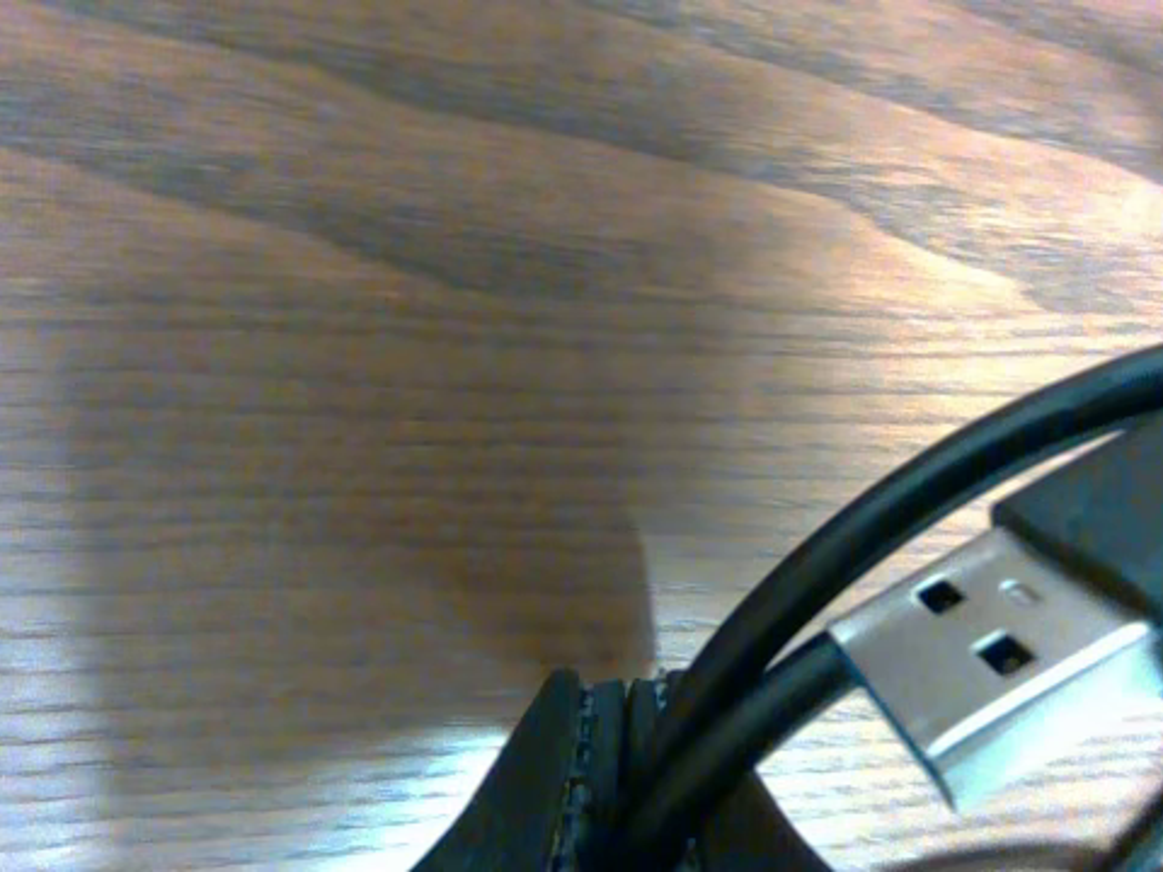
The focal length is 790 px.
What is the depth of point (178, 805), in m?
0.092
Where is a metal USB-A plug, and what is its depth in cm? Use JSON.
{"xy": [1001, 657], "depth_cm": 6.1}
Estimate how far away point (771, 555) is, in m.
0.108
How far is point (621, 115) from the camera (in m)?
0.097
